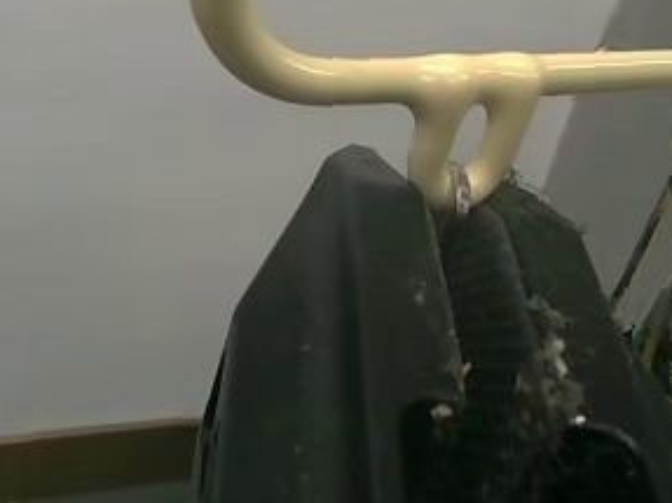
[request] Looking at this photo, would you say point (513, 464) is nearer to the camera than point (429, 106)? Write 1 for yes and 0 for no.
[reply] 1
